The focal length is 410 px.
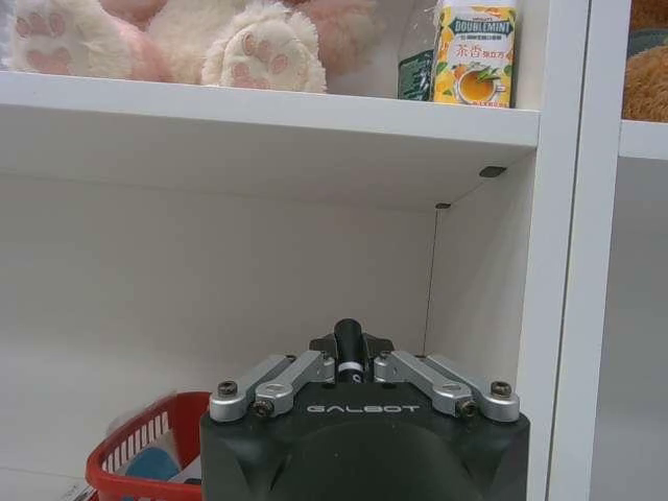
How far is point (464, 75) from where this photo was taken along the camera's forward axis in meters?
0.228

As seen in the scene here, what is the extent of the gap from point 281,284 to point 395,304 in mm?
122

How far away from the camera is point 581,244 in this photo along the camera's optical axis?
0.622 feet

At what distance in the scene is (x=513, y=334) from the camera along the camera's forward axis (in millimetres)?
201

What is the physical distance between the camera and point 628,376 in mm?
413

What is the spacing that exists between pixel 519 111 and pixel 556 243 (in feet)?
0.215

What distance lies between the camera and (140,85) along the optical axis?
0.668 feet

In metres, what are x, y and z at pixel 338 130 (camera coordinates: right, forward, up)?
(0.005, 0.200, 0.060)

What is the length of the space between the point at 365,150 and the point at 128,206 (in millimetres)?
327

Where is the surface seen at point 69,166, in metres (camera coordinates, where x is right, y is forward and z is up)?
(-0.235, 0.365, 0.079)

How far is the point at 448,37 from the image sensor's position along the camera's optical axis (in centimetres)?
23.0

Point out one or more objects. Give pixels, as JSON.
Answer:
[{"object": "dark pen", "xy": [349, 342]}]

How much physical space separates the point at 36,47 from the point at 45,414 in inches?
15.61

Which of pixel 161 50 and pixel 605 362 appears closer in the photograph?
pixel 161 50

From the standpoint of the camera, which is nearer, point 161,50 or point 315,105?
point 315,105

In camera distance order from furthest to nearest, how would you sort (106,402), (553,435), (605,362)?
1. (106,402)
2. (605,362)
3. (553,435)

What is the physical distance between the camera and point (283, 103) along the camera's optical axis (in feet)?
0.655

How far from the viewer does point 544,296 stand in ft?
0.624
